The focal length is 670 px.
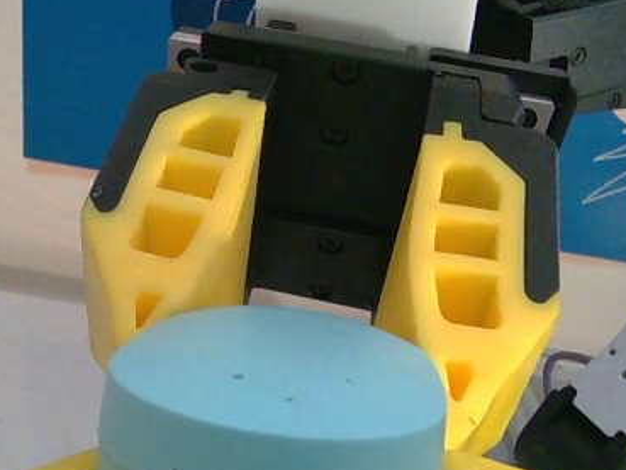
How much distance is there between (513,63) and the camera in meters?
0.157

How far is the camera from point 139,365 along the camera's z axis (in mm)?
76

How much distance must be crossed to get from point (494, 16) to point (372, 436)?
184 mm

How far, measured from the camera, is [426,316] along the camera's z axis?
0.351 feet

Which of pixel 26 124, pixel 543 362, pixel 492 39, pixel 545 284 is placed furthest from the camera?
pixel 543 362

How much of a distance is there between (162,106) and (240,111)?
15 mm

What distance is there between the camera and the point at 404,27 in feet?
0.511

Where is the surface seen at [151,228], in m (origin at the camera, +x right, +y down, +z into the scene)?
(-0.028, -0.001, 0.116)

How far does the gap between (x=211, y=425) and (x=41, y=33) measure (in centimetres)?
68.9

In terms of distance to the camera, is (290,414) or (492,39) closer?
(290,414)

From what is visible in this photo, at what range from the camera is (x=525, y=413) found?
664 millimetres

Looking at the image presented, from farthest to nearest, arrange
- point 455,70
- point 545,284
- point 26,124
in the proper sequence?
1. point 26,124
2. point 455,70
3. point 545,284

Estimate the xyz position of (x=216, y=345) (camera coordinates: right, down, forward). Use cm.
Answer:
(-1.2, 1.4, 8.4)

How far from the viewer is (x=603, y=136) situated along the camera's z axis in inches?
27.15

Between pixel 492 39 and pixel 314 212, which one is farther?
pixel 492 39

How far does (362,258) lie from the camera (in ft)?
0.547

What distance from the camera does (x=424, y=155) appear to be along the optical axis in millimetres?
126

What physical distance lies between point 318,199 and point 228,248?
5.3 cm

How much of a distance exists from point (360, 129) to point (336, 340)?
0.240 feet

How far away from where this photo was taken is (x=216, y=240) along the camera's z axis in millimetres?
111

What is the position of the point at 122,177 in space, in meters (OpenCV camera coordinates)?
(-0.034, -0.010, 0.118)

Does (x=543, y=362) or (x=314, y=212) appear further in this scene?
(x=543, y=362)

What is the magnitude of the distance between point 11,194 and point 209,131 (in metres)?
0.689
